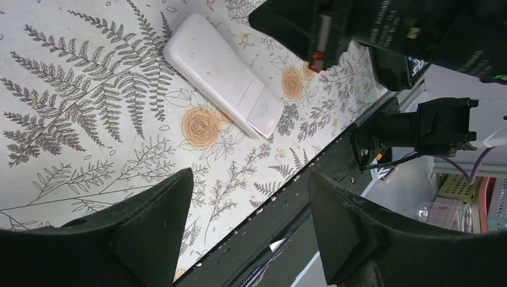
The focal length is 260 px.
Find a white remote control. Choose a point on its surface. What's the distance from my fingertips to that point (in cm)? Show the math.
Where the fingertips would meet: at (250, 178), depth ≈ 14.9 cm
White remote control: at (199, 54), depth ≈ 22.7 cm
Forward = object depth - fingertip depth = 22.7 - 14.9 = 7.8 cm
Right of the fingertips ≈ -4.6 cm
Down from the fingertips ≈ -10.0 cm
Straight-line distance = √(forward² + right² + down²) = √(7.8² + (-4.6)² + (-10.0)²) = 13.5 cm
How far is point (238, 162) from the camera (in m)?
0.28
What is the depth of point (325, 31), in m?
0.19
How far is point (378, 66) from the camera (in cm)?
47.9
